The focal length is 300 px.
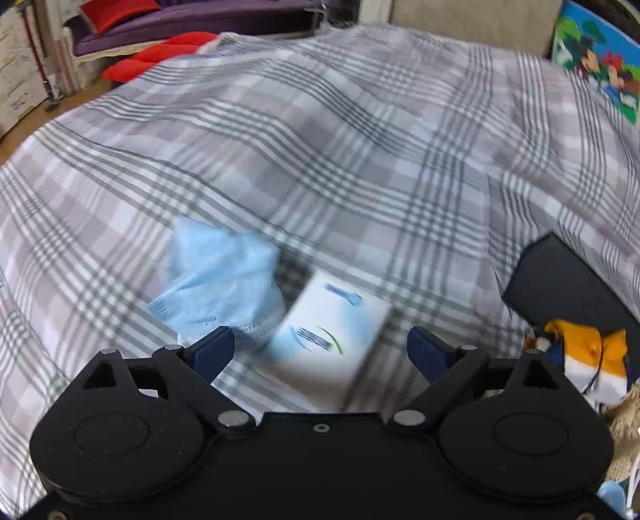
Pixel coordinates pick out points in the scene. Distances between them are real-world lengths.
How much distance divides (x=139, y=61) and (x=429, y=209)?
0.962 metres

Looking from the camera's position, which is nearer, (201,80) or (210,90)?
(210,90)

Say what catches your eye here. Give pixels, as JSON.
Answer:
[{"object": "white tissue pack", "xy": [331, 340]}]

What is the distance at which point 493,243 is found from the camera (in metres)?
0.231

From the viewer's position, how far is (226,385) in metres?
0.172

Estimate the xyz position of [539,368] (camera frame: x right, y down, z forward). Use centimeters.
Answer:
(7.2, 3.6, 7.5)

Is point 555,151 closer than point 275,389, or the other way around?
point 275,389

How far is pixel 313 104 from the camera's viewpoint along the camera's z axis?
10.60 inches

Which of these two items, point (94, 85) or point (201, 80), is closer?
point (201, 80)

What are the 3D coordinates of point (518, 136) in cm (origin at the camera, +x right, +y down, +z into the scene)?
(22.7, -14.4, 27.0)

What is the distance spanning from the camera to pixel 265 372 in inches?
6.87

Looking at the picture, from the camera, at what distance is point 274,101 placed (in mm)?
258

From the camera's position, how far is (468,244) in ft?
0.754

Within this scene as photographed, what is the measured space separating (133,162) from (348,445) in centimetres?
27.3

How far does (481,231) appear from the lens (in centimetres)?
23.8

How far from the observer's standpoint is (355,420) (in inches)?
2.46

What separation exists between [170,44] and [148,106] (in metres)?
0.710

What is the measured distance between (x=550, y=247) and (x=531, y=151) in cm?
17.4
